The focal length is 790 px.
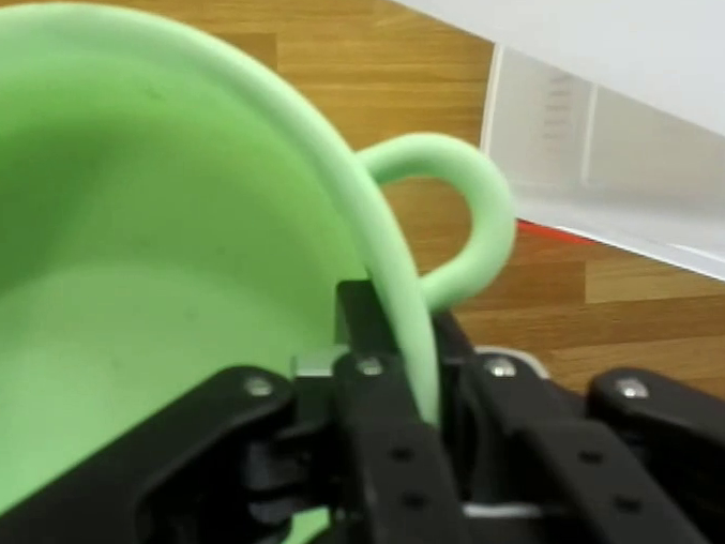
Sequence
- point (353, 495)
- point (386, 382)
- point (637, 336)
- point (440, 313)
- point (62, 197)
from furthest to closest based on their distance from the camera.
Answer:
point (637, 336), point (62, 197), point (440, 313), point (386, 382), point (353, 495)

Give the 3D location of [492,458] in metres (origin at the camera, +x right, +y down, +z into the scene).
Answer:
(0.019, 0.028, 0.123)

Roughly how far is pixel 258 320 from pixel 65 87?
72 mm

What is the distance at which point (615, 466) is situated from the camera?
10.2 centimetres

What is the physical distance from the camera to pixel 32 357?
19.1 centimetres

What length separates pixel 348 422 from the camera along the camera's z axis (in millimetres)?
107

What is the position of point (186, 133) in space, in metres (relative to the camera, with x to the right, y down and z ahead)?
(-0.040, -0.032, 0.176)

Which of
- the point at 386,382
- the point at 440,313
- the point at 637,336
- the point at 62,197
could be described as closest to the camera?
the point at 386,382

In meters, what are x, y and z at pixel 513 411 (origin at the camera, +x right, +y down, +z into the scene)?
(0.021, 0.020, 0.119)

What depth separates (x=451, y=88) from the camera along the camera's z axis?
462 millimetres

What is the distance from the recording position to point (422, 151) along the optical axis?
16.3 centimetres

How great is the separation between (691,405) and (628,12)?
90 mm

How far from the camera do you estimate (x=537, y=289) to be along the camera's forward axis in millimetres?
503

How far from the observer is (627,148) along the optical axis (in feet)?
1.040

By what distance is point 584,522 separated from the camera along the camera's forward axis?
0.301ft

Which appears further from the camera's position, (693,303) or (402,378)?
(693,303)

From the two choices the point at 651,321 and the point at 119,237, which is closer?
the point at 119,237

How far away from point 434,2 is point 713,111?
74 mm

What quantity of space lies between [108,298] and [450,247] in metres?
0.307

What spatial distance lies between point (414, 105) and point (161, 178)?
0.292m

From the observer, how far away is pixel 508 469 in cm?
11.5

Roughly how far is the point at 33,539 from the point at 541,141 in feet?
1.053
